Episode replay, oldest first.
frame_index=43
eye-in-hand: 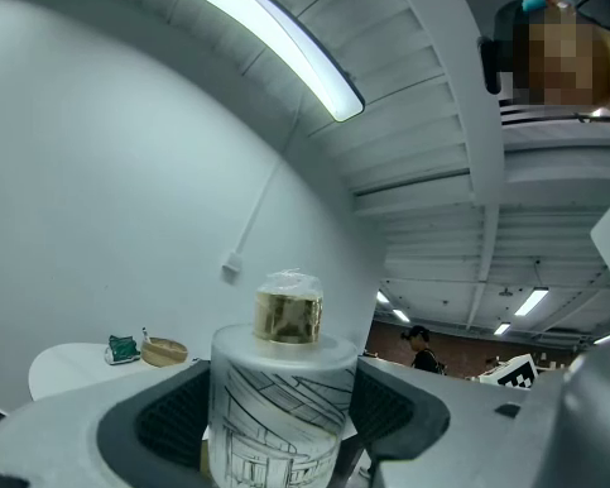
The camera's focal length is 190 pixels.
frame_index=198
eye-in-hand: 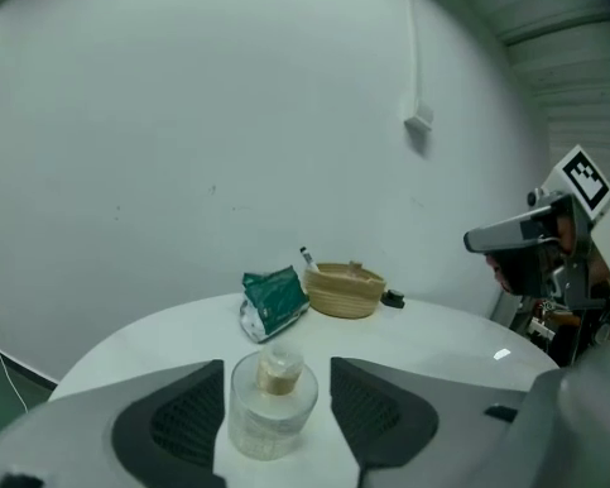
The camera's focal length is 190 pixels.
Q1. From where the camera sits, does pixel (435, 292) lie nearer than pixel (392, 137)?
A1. no

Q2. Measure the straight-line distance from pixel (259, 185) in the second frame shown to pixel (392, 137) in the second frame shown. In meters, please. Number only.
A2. 0.41

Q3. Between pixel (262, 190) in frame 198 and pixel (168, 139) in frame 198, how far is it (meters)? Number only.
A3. 0.25

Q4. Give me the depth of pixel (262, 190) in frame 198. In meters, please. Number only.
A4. 0.44

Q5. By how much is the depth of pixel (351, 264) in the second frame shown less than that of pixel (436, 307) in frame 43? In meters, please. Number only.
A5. 2.89

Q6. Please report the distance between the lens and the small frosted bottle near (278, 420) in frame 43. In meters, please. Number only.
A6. 0.05

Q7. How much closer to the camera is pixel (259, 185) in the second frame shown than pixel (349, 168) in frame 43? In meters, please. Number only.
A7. 1.33

